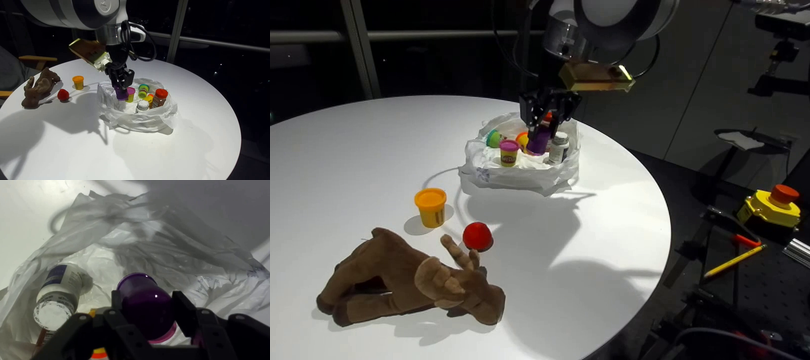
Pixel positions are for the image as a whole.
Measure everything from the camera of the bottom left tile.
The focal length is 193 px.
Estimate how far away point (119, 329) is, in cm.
9.9
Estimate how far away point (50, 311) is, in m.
0.198
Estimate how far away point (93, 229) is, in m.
0.177
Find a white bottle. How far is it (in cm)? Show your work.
Position in the image: (58, 296)
Endpoints: (43, 285), (77, 308)
Apparent size = √((77 − 43)² + (308 − 285)²) = 41 px
Physical size ≈ 4.6 cm
Depth = focal length × physical size / apparent size = 193 × 4.6 / 41 = 21.7 cm
